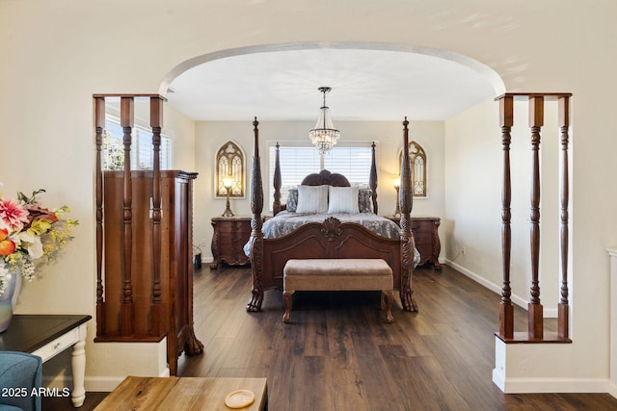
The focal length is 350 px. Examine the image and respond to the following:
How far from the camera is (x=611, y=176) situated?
216 centimetres

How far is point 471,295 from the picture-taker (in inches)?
169

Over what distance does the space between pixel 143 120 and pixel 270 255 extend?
2.57m

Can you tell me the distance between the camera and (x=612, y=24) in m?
2.15

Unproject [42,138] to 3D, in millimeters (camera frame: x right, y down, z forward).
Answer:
(-1650, -419, 2168)

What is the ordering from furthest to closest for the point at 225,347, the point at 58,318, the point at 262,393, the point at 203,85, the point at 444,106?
the point at 444,106, the point at 203,85, the point at 225,347, the point at 58,318, the point at 262,393

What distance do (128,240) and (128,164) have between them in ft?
1.57

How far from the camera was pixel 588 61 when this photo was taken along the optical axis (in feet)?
7.09

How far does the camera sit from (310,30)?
215 cm

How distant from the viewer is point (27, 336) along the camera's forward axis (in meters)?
1.82

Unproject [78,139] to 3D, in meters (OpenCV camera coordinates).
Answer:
(-1.42, -0.41, 2.16)

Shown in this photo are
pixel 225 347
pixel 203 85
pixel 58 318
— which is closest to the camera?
pixel 58 318

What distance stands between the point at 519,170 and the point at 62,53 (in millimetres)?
4303

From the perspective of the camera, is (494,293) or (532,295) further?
(494,293)

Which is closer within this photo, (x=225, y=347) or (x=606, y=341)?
(x=606, y=341)

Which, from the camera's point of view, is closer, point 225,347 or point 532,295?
point 532,295

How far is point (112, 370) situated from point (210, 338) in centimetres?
96

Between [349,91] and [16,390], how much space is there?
164 inches

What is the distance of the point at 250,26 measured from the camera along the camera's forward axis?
2.16m

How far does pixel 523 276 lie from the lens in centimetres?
384

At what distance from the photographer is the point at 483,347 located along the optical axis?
9.30 feet

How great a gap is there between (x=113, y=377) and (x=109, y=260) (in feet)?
2.39

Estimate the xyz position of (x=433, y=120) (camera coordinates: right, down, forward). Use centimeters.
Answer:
(222, -151, 622)
